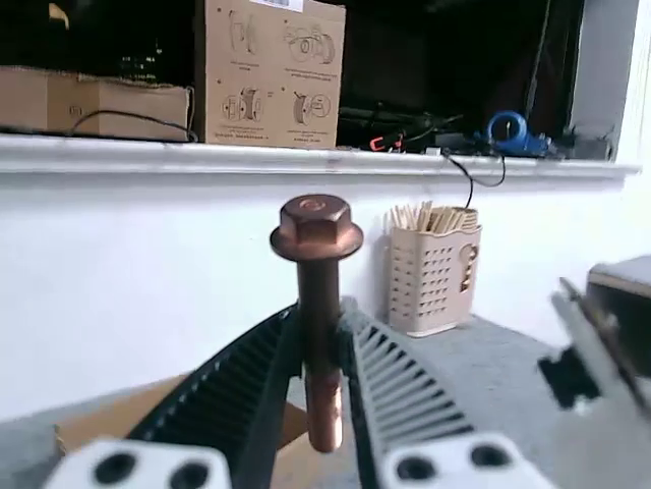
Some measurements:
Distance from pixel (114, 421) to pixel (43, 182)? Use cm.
~23.8 centimetres
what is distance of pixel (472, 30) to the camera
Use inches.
~42.0 inches
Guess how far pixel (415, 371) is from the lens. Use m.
~0.093 metres
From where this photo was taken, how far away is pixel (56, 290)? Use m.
~0.467 metres
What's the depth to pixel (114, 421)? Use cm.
~39.4 centimetres
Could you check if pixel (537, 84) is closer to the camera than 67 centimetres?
No
